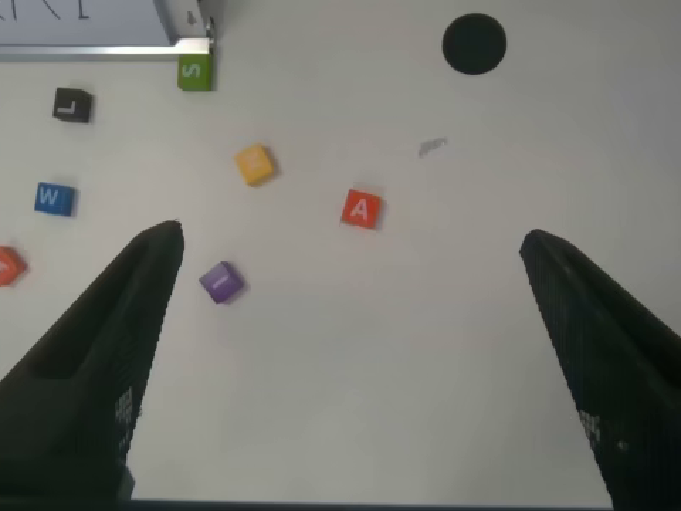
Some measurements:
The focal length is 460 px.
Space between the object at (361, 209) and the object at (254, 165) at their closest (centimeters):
7.3
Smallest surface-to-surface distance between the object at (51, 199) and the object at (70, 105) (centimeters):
6.3
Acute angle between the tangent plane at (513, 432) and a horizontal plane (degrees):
0
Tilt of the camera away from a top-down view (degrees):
3
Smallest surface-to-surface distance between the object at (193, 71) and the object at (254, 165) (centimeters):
7.1
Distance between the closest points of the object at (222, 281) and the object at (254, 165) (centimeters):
7.6
